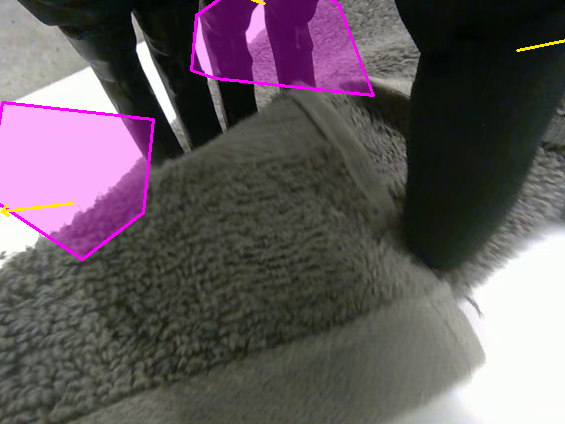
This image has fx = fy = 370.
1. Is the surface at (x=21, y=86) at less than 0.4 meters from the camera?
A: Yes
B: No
B: No
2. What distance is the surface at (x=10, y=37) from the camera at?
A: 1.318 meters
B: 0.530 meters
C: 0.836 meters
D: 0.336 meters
B: 0.530 meters
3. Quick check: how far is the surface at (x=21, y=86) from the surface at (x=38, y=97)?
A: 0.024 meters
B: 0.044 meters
B: 0.044 meters
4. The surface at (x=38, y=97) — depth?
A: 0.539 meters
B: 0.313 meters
A: 0.539 meters
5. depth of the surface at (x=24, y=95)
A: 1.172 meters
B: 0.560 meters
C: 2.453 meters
B: 0.560 meters
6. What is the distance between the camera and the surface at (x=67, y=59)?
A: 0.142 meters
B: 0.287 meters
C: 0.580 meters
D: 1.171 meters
C: 0.580 meters
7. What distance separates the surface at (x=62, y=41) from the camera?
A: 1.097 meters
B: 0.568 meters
B: 0.568 meters
